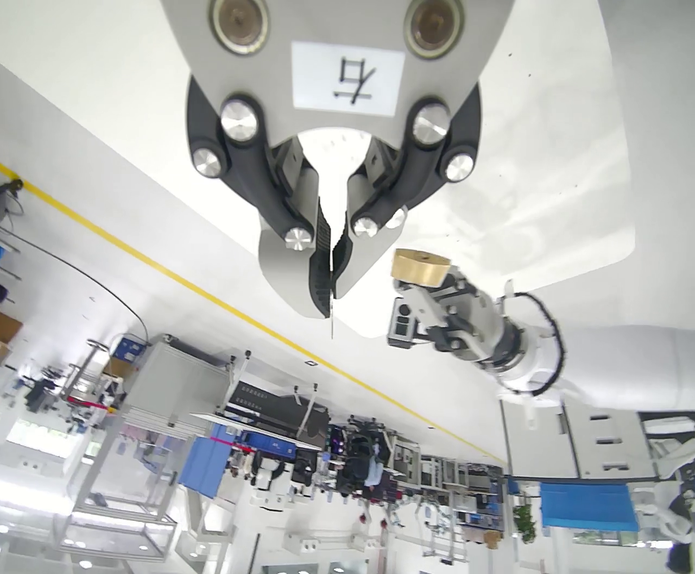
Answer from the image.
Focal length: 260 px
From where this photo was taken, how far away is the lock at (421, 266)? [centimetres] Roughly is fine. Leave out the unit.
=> 21
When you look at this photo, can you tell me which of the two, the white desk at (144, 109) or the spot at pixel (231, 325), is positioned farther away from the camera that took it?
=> spot at pixel (231, 325)
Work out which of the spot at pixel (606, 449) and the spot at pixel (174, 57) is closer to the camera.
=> spot at pixel (174, 57)
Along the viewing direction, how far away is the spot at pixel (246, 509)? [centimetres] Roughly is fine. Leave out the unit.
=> 530
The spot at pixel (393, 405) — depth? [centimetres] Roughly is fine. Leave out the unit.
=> 369
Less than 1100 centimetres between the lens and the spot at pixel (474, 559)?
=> yes
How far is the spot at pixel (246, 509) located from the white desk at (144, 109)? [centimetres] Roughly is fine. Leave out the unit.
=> 709
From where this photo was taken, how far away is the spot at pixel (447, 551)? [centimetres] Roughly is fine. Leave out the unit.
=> 525
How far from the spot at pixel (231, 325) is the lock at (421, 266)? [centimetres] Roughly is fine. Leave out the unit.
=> 253
